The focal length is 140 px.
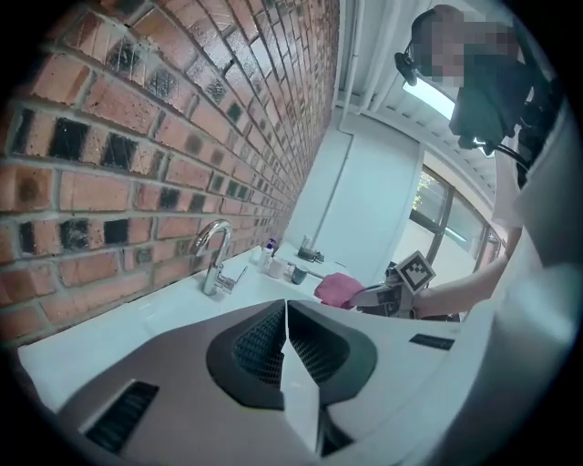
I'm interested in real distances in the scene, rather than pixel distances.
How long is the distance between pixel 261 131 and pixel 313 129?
80.9cm

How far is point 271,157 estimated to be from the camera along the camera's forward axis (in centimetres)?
55.4

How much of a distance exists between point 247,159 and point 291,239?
4.468 feet

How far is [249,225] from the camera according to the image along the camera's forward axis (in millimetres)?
647

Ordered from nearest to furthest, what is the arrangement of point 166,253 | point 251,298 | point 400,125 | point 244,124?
point 166,253
point 244,124
point 251,298
point 400,125

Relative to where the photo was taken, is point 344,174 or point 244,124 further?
point 344,174

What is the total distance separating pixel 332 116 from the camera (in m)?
1.537

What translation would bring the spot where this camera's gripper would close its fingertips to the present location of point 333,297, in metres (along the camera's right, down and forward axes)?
(0.093, 0.097, 0.172)

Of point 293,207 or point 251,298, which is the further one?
point 293,207

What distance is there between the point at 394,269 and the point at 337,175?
160.4cm

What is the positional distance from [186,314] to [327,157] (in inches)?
75.31

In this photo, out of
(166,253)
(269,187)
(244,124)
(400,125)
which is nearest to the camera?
(166,253)

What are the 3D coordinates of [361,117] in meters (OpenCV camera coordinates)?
(1.021, -1.588, 1.480)

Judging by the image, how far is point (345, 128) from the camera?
1526 mm

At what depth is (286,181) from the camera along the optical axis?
0.913 meters

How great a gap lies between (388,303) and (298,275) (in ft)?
1.698

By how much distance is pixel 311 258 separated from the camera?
4.284 feet

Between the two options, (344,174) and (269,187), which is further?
(344,174)

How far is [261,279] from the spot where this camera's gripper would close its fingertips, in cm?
58.3

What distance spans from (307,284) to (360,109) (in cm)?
206.2

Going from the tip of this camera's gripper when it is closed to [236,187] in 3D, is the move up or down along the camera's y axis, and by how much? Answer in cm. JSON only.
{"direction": "up", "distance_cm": 19.4}

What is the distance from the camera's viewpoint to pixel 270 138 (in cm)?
47.3

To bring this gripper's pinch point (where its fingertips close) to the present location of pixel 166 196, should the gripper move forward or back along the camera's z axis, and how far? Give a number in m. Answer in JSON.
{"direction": "forward", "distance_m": 0.101}

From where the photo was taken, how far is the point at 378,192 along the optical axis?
1.523 metres

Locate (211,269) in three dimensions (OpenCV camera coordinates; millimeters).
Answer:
(-228, 118, 370)

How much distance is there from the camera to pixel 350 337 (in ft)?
0.169

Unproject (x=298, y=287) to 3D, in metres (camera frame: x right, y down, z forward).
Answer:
(0.052, 0.304, 0.700)
